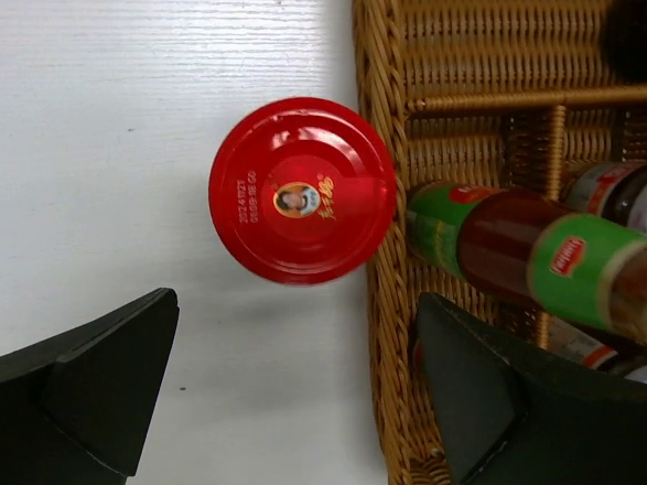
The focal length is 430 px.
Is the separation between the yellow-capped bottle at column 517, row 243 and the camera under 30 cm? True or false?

true

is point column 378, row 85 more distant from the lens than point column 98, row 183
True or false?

false

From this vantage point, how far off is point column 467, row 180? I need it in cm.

Somewhere near 29.9 cm.

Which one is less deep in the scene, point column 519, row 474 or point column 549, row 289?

Point column 519, row 474, by the look of it.

